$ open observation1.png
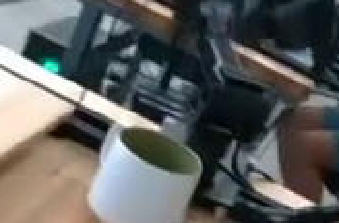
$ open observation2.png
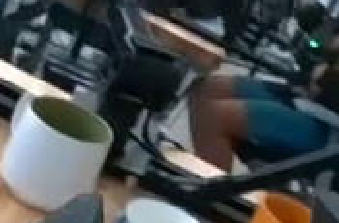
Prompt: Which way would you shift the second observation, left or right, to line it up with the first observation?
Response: Right.

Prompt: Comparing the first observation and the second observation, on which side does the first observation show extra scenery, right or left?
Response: Left.

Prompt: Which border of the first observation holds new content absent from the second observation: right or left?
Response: Left.

